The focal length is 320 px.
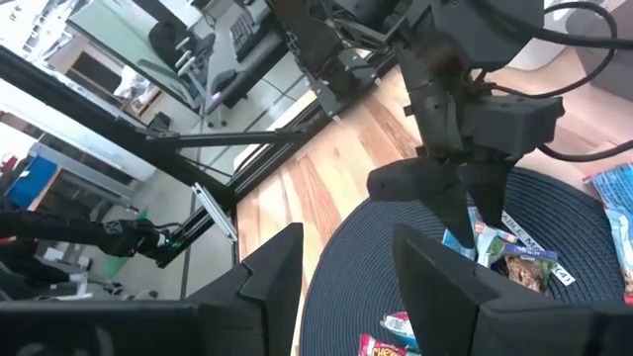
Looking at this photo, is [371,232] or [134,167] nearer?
[371,232]

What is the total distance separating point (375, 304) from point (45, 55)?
453.3cm

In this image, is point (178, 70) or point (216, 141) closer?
point (216, 141)

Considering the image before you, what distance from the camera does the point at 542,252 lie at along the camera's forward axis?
0.977ft

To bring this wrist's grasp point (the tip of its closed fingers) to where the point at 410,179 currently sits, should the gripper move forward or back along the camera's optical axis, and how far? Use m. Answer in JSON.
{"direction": "forward", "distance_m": 0.136}

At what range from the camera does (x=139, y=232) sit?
754 mm

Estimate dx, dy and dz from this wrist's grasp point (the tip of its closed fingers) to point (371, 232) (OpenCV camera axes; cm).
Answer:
(6.5, 5.4, 33.9)

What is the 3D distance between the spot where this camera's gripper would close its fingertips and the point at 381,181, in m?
0.166

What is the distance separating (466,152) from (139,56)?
13.427 ft

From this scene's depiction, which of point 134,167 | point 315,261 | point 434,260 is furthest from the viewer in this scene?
point 134,167

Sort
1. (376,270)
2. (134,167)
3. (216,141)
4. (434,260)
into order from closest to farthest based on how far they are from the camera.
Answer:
(434,260), (376,270), (216,141), (134,167)

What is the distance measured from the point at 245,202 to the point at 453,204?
522 mm

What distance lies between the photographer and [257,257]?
78mm

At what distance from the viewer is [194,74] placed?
10.943 ft

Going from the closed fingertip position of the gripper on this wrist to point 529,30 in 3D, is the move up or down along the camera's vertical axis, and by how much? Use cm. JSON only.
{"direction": "up", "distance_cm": 11.2}

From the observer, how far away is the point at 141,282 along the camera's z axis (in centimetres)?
282.6

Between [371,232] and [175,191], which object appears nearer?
[371,232]

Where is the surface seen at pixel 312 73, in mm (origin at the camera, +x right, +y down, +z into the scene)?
(-9, -196, 589)

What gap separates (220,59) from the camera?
4.211 feet

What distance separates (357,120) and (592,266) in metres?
0.416

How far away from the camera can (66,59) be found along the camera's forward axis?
3538 millimetres

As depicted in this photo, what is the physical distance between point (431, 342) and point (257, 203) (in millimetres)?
629

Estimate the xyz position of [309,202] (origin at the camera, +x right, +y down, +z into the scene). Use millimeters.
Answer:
(-14, 39, 577)

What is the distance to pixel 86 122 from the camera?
542 mm

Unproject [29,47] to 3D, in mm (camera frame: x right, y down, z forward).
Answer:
(-3043, -1402, 3375)

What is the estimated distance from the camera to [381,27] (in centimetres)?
26.9

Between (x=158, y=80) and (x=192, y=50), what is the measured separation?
1.722 feet
